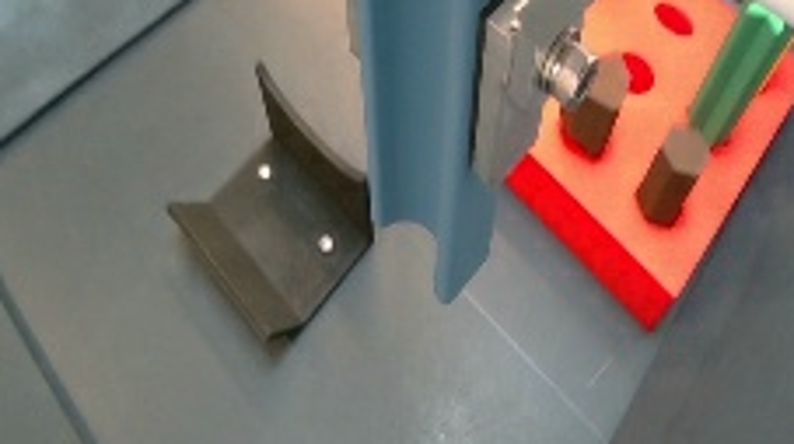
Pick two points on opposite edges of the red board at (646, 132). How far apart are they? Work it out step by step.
Real size ≈ 23.7 cm
Endpoints: (575, 252), (726, 0)
Apparent size = √((726 − 575)² + (252 − 0)²) = 294 px
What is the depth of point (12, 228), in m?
0.447
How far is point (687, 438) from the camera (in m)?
0.344
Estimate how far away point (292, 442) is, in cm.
38.3
